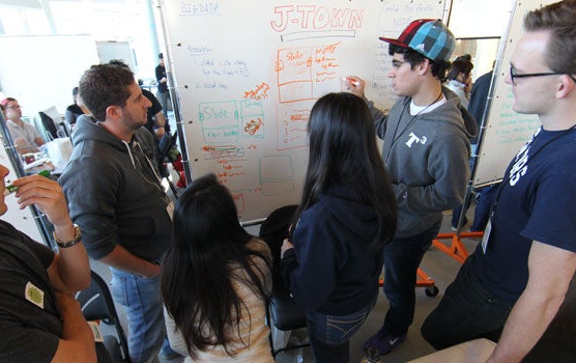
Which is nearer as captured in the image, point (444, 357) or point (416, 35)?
point (444, 357)

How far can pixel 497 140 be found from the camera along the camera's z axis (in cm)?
254

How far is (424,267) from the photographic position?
2.78m

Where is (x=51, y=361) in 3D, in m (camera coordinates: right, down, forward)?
(-0.54, 0.41, 0.71)

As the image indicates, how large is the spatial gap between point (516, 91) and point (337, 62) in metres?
1.12

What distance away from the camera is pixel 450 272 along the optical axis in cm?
273

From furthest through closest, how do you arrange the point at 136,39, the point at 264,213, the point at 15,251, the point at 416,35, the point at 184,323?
1. the point at 136,39
2. the point at 264,213
3. the point at 416,35
4. the point at 184,323
5. the point at 15,251

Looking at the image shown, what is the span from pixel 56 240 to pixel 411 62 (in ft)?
5.54

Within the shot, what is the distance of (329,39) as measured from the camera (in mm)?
1808

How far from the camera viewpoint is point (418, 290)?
8.28ft

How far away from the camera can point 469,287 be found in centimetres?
124

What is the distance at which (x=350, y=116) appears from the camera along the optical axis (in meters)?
1.08

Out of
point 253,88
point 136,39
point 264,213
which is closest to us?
point 253,88

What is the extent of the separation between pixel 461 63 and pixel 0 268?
401cm

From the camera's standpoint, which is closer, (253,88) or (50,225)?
(253,88)

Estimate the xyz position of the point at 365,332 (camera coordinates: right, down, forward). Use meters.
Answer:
(0.54, 1.06, 2.16)

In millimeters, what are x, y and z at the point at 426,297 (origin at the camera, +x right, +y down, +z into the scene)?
(1110, 926, 2460)

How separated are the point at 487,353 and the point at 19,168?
2.32m

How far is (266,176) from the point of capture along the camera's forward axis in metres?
2.03

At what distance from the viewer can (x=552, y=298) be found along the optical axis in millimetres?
813

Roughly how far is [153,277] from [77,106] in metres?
3.54

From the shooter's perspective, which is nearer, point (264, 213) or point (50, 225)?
point (264, 213)

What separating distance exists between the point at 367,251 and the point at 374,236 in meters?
0.07
